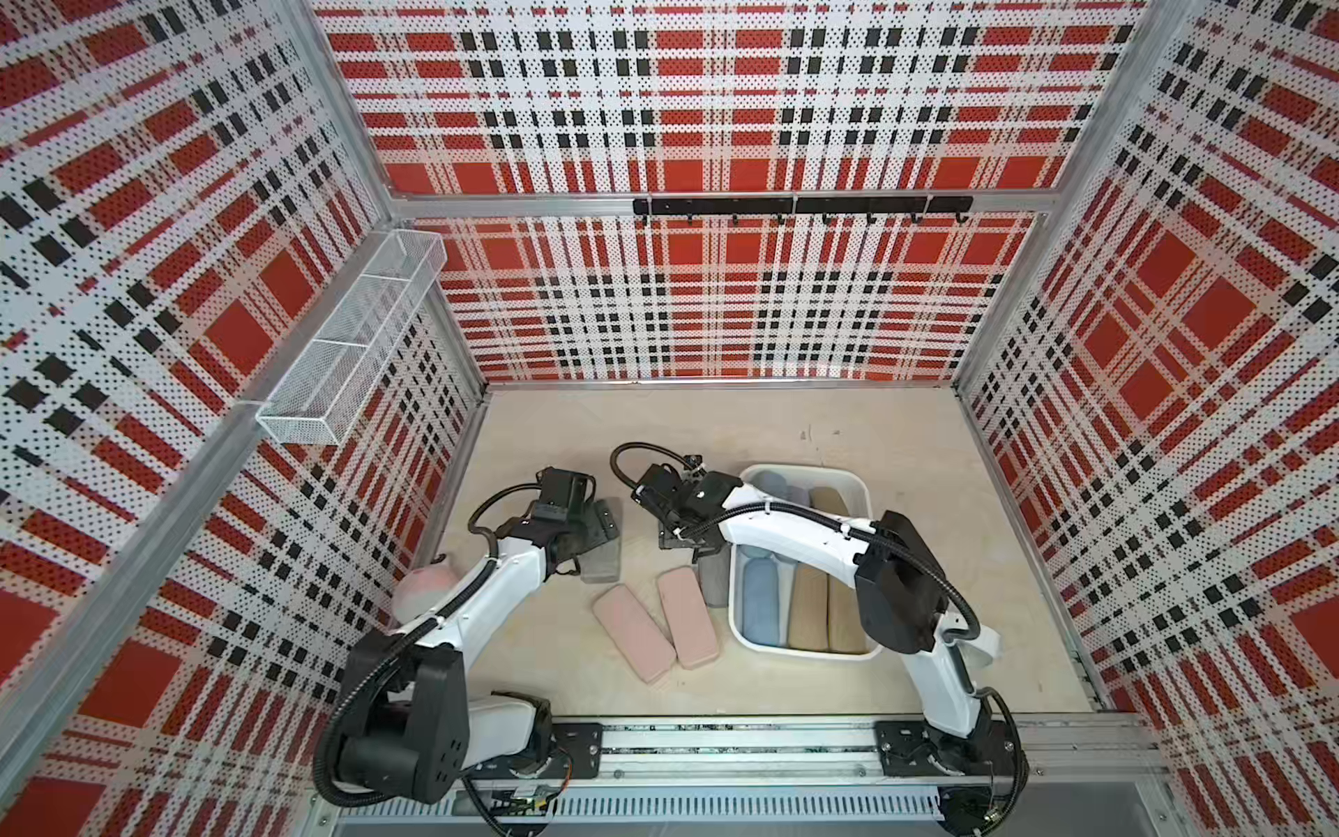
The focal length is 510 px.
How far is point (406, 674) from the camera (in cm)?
45.1
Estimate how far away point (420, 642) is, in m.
0.45
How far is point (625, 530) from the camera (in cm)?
99.1
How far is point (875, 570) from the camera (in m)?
0.50
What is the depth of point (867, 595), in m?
0.49
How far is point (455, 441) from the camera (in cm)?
118.7
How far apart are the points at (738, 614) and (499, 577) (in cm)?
45.7
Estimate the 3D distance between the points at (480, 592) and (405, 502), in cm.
58.5
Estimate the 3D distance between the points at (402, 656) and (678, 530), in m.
0.31
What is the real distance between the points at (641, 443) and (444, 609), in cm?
37.6
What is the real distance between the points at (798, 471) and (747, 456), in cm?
14.2
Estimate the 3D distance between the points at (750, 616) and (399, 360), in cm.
80.2
